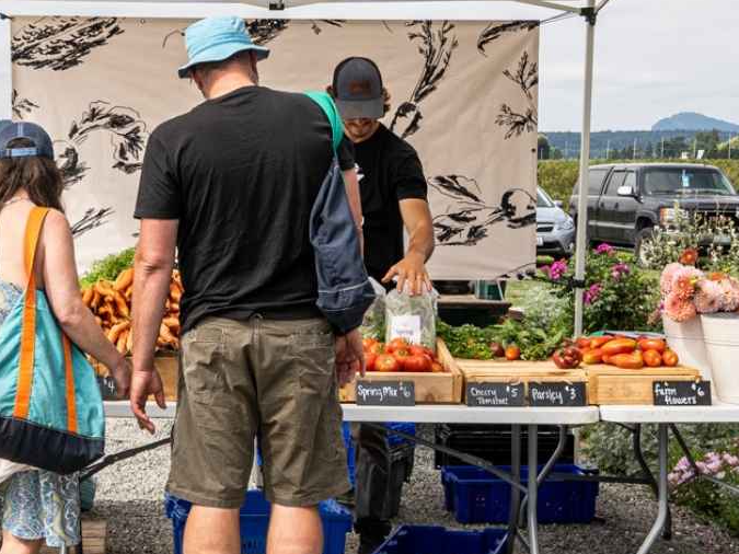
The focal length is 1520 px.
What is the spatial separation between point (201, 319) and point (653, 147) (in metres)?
41.6

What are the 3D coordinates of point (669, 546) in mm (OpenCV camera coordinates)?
(1148, 1036, 6006)

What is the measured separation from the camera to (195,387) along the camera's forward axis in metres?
4.04

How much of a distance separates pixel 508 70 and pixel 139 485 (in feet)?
8.83

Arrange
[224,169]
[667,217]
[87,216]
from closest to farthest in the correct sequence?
[224,169]
[87,216]
[667,217]

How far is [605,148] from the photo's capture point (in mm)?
38909

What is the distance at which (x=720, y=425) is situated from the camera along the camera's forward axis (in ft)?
23.9

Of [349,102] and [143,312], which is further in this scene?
[349,102]

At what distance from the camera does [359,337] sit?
13.9 ft

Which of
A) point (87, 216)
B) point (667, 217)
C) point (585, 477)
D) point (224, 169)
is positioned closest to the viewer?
point (224, 169)

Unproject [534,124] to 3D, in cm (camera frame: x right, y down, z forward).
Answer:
(82, -77, 766)

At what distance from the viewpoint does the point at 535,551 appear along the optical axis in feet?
16.2

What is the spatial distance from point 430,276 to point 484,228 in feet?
1.22

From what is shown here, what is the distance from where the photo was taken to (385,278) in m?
5.51

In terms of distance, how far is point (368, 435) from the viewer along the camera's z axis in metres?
5.58

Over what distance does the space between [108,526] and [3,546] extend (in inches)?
80.0

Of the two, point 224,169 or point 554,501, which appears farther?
point 554,501

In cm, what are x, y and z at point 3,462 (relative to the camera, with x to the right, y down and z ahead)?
(-100, 51, 414)

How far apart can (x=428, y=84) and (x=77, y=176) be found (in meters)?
1.78

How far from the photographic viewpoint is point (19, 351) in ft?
13.0

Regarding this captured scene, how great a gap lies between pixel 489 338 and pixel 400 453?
1061 millimetres

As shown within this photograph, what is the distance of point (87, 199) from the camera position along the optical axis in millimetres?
7373

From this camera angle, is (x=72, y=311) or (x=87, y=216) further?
(x=87, y=216)
